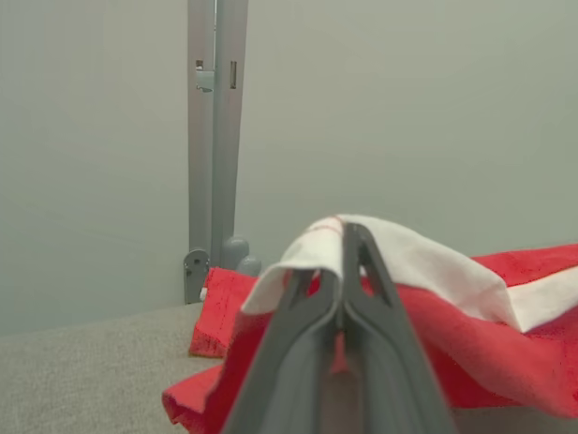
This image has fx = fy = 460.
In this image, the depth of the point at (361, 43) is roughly 64 cm.
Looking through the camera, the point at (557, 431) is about 27 cm away.
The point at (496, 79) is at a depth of 76 cm.
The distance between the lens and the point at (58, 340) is 33 cm.
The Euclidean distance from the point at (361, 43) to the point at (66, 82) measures 38 cm.
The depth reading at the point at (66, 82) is 52 cm.
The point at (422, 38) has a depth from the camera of 67 cm.
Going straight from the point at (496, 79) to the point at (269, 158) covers 42 cm.
